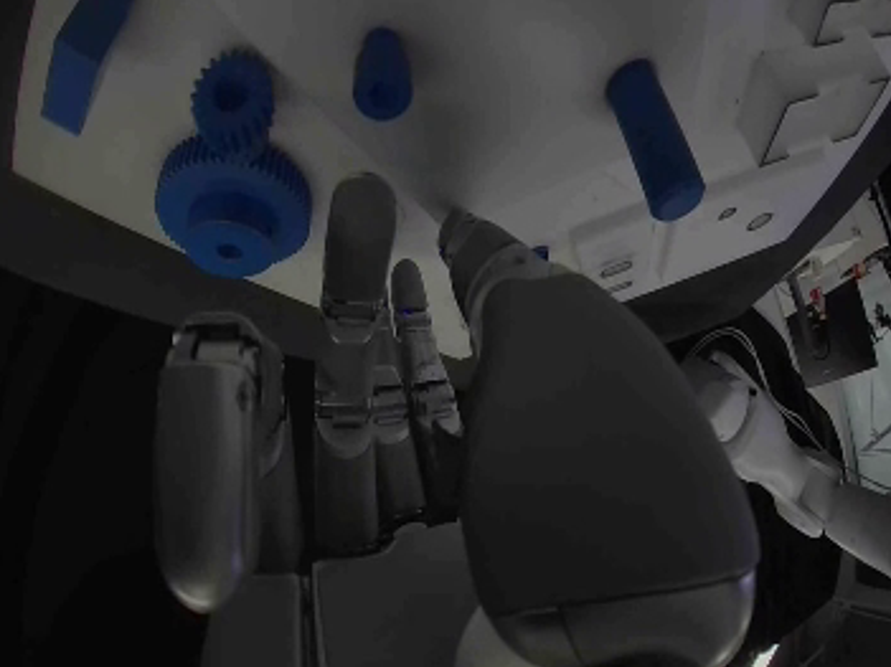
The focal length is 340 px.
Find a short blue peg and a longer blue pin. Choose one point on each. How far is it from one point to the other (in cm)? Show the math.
Short blue peg: at (382, 74), depth: about 6.2 cm
Longer blue pin: at (656, 138), depth: about 7.9 cm
Gap across the image: about 6.7 cm
Depth gap = 7.9 - 6.2 = 1.7 cm
Total distance = sqrt(gap across the image^2 + depth gap^2) = sqrt(6.7^2 + 1.7^2) = 6.9 cm
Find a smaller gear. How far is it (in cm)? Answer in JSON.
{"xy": [229, 97], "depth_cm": 7.2}
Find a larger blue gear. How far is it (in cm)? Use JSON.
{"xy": [229, 201], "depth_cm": 9.3}
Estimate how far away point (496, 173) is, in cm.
11.8
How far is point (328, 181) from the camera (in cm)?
12.0
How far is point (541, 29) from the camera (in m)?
0.073
